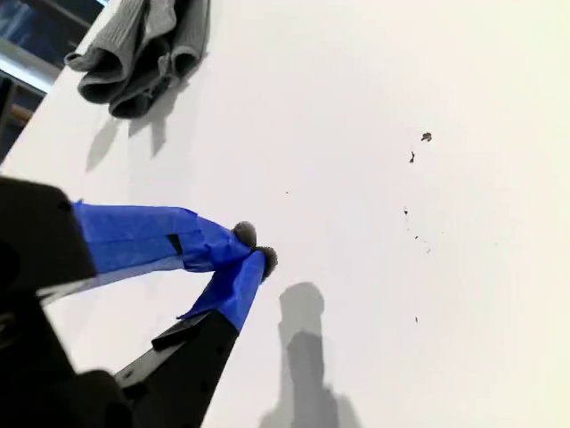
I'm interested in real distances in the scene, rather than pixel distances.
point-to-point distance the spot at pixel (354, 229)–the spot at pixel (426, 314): 3.9 centimetres
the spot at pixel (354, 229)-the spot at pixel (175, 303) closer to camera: The spot at pixel (354, 229)
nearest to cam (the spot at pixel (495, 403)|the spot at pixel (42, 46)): The spot at pixel (495, 403)
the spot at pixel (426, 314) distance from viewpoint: 11.9 centimetres
